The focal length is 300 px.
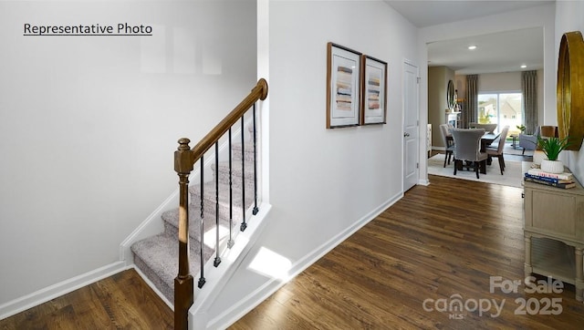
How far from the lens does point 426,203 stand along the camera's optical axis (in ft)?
13.5

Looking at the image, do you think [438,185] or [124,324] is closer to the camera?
[124,324]

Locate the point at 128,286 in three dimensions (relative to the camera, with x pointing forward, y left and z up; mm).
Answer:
(2172, 1204, -895)

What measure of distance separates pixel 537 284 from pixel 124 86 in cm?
343

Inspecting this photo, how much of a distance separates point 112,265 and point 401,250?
8.05ft

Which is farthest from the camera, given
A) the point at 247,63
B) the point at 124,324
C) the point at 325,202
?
the point at 247,63

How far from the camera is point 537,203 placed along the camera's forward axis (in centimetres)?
208

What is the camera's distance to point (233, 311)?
6.03 ft

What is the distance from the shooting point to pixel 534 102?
10.8 metres

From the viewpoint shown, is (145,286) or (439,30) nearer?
(145,286)

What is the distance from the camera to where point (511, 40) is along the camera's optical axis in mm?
6219

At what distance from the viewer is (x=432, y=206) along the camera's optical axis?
399 cm

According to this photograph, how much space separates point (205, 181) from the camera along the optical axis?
303 cm

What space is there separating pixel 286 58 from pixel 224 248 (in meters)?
1.38

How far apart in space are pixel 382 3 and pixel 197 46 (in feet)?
7.53

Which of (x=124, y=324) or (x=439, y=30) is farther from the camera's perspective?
(x=439, y=30)

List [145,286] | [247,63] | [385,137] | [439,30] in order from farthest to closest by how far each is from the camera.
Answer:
[439,30], [385,137], [247,63], [145,286]

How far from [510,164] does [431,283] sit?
643 centimetres

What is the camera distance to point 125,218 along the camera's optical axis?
7.91ft

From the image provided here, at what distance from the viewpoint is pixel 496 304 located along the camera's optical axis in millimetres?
1945

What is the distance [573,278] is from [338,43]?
2.48m

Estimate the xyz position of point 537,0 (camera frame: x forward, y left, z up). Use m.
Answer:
(3.71, -3.08, 2.07)

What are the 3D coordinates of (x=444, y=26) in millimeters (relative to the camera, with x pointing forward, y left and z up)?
(4648, -2405, 2175)
